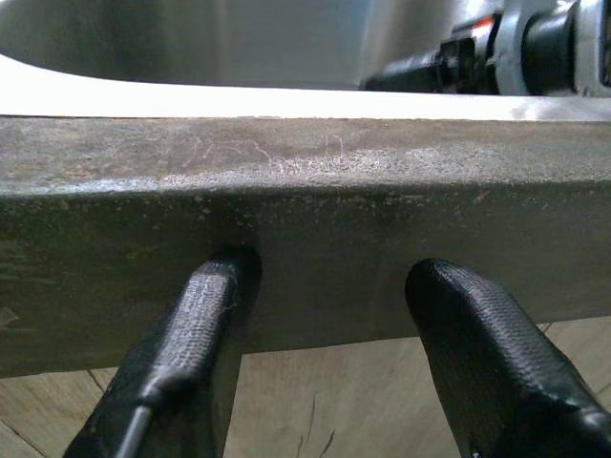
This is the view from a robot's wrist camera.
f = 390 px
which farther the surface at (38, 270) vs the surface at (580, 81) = The surface at (580, 81)
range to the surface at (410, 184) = 0.098 m
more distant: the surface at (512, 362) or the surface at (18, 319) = The surface at (18, 319)
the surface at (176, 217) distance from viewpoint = 0.091 m
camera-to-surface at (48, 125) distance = 0.104 m
